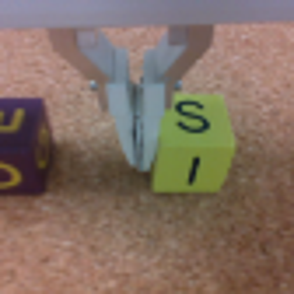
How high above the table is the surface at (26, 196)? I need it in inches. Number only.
0.0
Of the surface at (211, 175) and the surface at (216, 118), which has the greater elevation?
surface at (216, 118)
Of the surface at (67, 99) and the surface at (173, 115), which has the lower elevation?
surface at (67, 99)
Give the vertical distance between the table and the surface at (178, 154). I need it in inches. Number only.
1.3
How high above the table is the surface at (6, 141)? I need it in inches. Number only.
1.3
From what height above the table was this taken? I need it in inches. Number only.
6.0
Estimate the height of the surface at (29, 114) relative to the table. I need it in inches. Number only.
1.4
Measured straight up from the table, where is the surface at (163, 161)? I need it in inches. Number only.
1.1
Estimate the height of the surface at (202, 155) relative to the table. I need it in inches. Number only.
1.3
